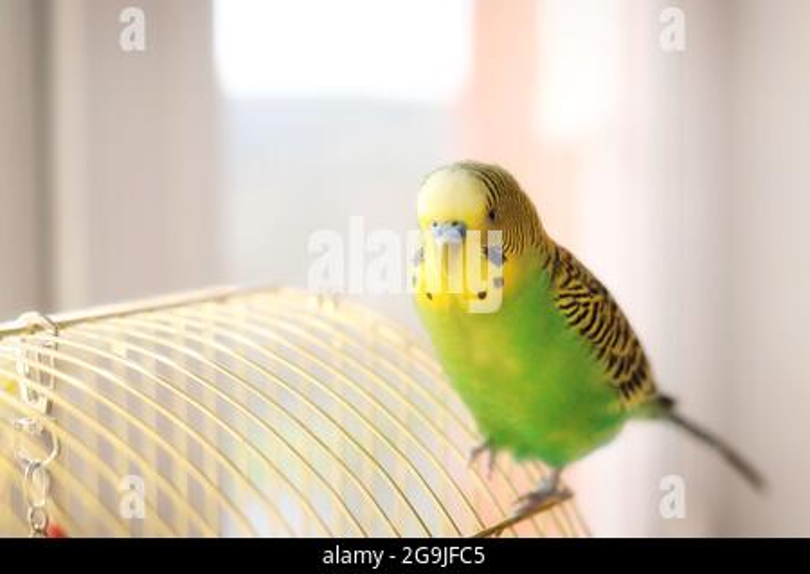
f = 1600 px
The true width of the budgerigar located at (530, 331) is 5.4 centimeters.
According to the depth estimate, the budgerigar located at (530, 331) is 47.2 centimeters from the camera.
